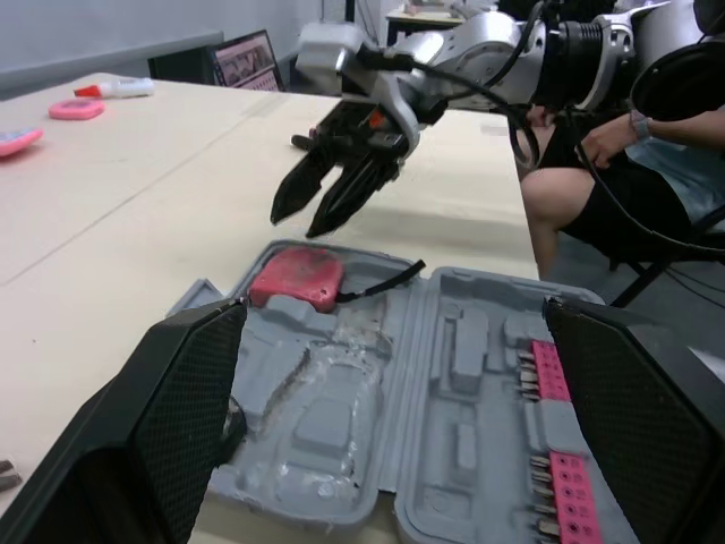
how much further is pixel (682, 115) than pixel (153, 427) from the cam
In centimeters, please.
Along the optical axis, pixel (682, 115) is offset behind pixel (153, 427) by 25.1 centimetres.

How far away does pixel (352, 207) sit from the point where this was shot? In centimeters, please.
Pixel (352, 207) has a depth from the camera of 30.3 centimetres.

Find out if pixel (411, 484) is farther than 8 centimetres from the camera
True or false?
true

